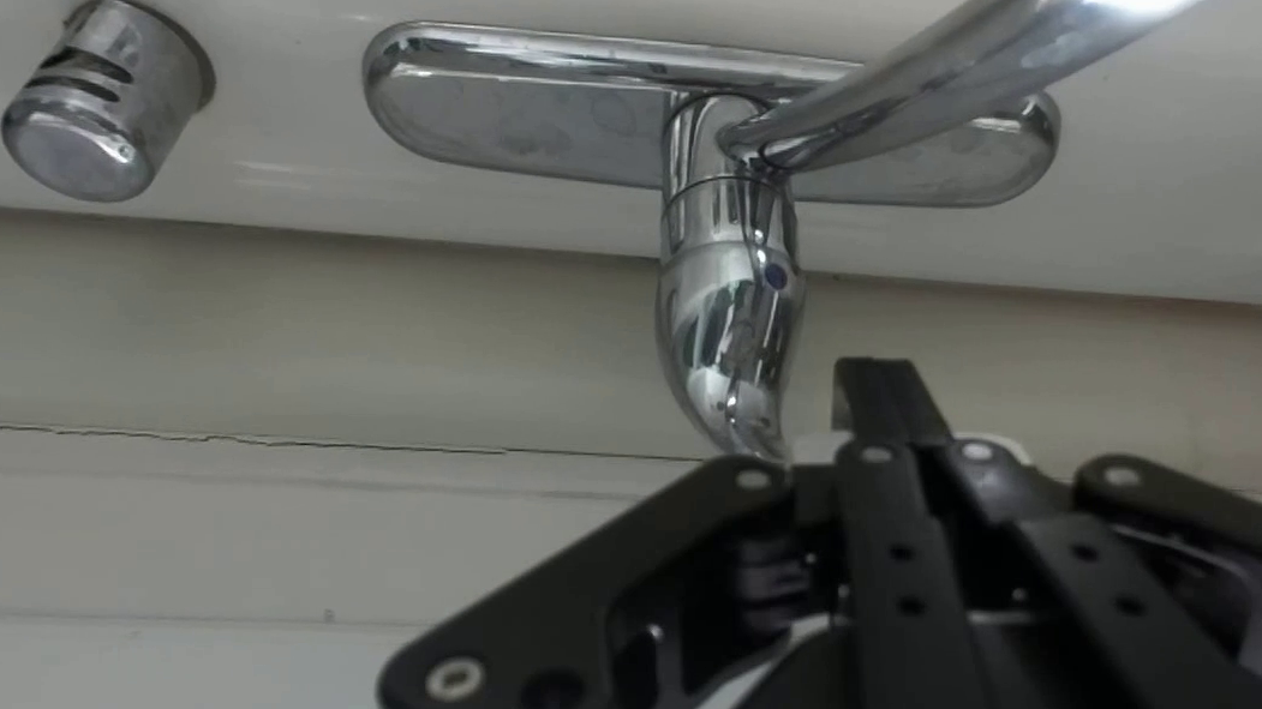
Which way, right or left in the camera view, would the metal cap near (107,104) need to slide to close the horizontal gap with the faucet handle?
Answer:
Right.
If I put my fingers on the right side of the faucet handle, from the camera's view, are they between the faucet handle and the metal cap near (107,104)?
Answer:
No.
